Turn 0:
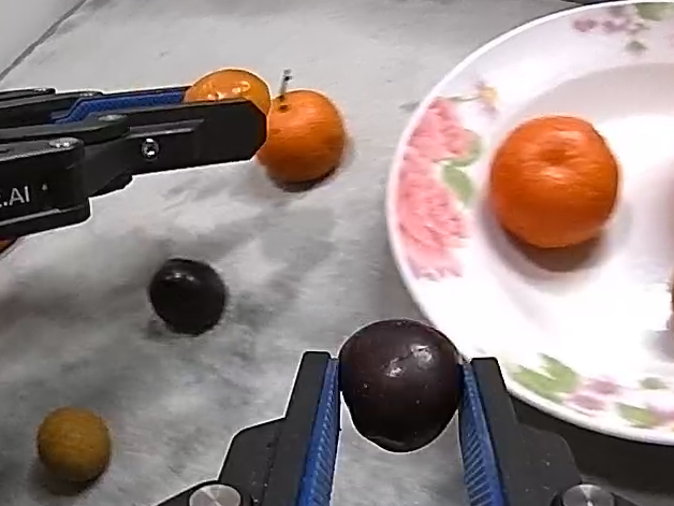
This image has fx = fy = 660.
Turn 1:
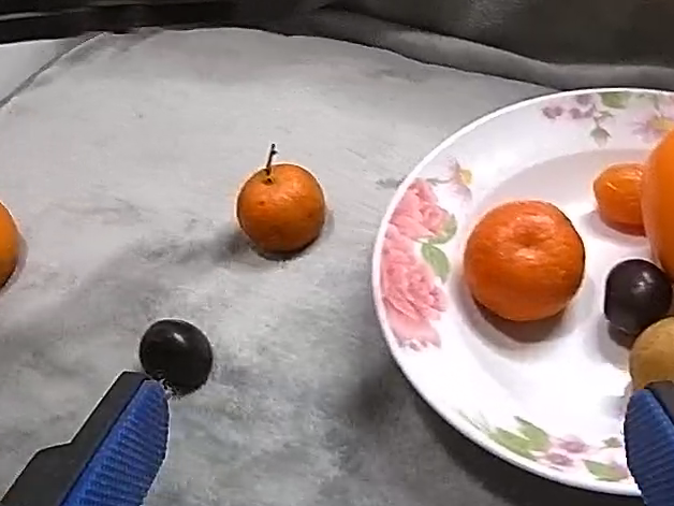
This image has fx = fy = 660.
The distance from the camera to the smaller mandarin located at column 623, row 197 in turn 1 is 23.6 centimetres.
